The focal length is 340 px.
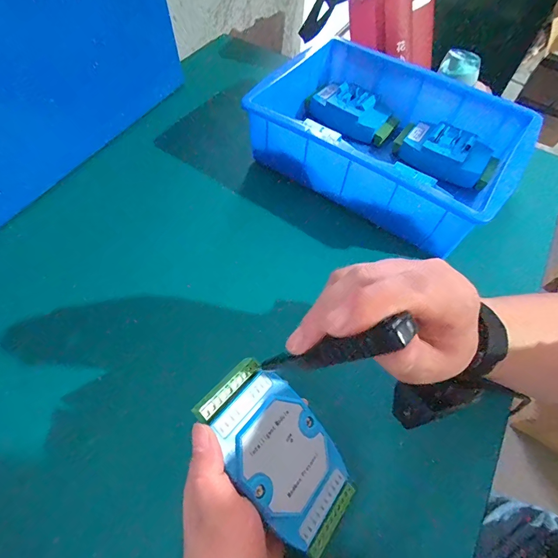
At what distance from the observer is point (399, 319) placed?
145 millimetres

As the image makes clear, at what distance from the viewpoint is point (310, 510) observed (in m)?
0.23

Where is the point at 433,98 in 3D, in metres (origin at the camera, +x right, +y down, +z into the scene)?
(0.197, -0.230, 0.437)

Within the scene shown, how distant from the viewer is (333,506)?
0.24m

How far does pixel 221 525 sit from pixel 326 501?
0.266 feet

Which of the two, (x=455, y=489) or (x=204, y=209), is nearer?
(x=455, y=489)

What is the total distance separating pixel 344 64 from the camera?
1.552 feet

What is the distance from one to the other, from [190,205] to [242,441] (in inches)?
12.97

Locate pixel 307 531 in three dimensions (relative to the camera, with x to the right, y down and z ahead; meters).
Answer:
(0.018, 0.162, 0.220)

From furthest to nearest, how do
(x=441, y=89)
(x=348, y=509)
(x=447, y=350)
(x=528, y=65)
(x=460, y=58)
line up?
(x=528, y=65) → (x=460, y=58) → (x=441, y=89) → (x=348, y=509) → (x=447, y=350)

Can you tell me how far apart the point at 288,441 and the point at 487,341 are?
14.9cm

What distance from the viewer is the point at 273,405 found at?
0.23 metres

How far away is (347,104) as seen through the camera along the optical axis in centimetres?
45.9

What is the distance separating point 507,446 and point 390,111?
105.1 cm

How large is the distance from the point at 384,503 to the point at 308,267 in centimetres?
27.7

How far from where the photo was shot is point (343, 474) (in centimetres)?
24.6

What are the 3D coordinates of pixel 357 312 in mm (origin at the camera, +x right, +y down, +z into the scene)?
(34, 14, 146)

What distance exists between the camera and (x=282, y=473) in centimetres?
22.0

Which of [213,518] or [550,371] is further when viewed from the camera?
[550,371]

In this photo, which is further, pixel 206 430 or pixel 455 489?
pixel 455 489

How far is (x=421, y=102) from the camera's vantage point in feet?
1.46

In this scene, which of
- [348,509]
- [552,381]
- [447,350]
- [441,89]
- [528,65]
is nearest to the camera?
[447,350]
